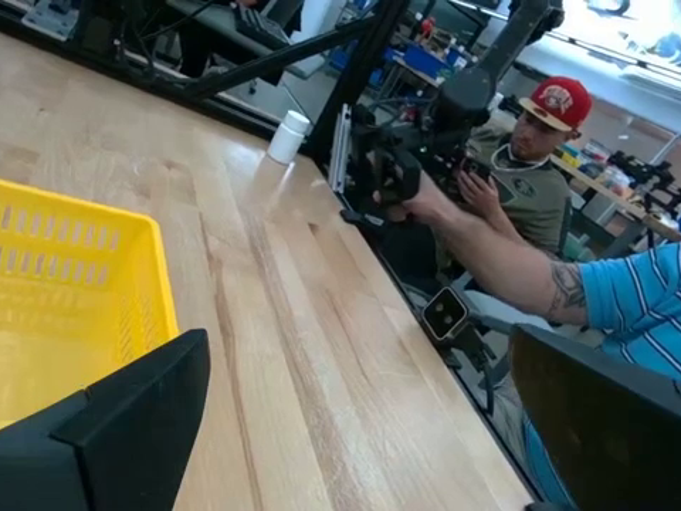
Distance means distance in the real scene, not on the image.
Question: How far do you reckon pixel (212, 41) is from pixel (205, 212)?
Answer: 80.2 cm

Question: How far do you reckon pixel (149, 54) is from pixel (341, 254)?
Answer: 43.8 cm

Question: How far do you reckon pixel (241, 68) is from pixel (660, 305)?
Answer: 63.9 cm

